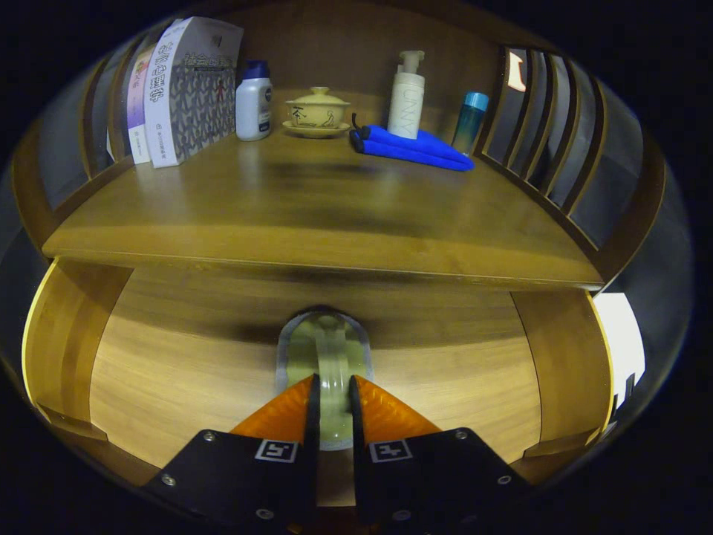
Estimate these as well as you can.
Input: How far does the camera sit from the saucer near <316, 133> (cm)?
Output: About 24.7 centimetres.
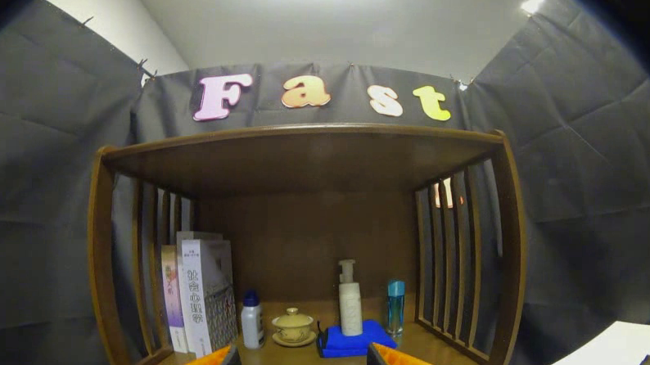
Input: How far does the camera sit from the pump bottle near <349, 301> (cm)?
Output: About 47.3 centimetres.
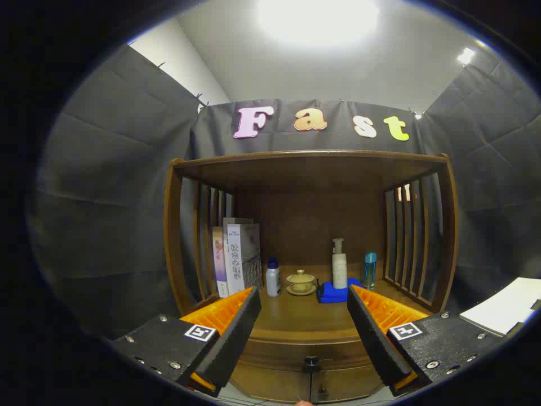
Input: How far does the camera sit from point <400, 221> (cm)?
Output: About 43.4 centimetres.
